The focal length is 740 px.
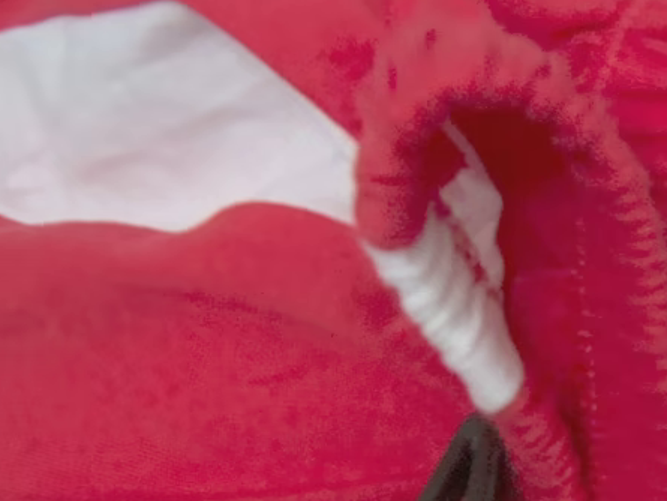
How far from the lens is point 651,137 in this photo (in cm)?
7.5

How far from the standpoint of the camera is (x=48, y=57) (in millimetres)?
147

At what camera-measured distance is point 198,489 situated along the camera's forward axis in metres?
0.112

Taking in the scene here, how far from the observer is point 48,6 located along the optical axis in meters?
0.151

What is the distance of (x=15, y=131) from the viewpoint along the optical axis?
155mm

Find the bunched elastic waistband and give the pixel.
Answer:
(601,258)

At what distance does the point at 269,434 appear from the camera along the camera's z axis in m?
0.108
